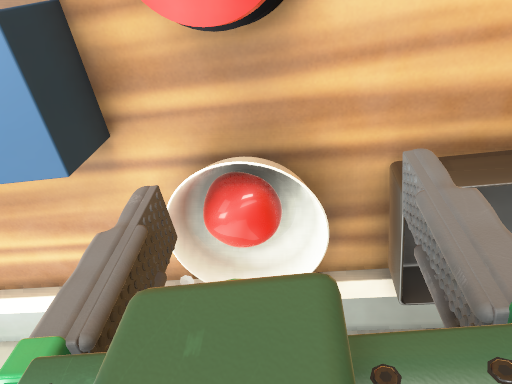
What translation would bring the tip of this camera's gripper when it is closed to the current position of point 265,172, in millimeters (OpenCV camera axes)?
(-1, -21, 209)

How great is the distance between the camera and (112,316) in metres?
0.11

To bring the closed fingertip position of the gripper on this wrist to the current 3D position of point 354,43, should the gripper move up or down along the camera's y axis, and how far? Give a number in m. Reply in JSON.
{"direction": "up", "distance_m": 0.120}

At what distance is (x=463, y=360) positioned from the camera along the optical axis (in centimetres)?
6.3

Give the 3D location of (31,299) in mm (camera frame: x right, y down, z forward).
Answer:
(-275, 132, 477)

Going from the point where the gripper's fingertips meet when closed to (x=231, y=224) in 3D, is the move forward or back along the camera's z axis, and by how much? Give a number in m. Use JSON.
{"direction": "forward", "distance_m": 0.189}

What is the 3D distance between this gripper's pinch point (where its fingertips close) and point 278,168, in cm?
16.2

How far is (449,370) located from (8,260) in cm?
52.9

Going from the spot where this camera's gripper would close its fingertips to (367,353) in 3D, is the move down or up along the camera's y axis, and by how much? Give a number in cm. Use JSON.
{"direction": "down", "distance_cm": 2.5}

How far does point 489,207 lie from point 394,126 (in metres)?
0.25

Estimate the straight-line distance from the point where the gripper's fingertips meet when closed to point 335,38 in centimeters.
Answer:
20.1

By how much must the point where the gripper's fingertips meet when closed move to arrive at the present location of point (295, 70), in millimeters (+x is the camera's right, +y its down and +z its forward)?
(23, -103, 165)

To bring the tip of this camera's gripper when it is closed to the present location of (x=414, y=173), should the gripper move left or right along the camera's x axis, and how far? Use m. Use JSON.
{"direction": "right", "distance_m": 0.043}

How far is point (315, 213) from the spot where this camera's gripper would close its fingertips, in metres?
0.21

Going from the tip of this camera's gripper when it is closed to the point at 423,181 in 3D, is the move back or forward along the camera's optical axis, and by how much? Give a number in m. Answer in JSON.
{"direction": "back", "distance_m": 0.034}

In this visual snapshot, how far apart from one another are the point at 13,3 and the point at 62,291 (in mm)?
308

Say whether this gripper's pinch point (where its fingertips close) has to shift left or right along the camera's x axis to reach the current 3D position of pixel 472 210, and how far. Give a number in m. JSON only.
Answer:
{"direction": "right", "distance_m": 0.050}

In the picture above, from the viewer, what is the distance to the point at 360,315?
1.73 metres

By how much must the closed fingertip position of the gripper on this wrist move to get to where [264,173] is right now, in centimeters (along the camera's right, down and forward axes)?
(-0.2, -2.0, 21.0)

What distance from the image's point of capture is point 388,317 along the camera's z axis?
67.84 inches
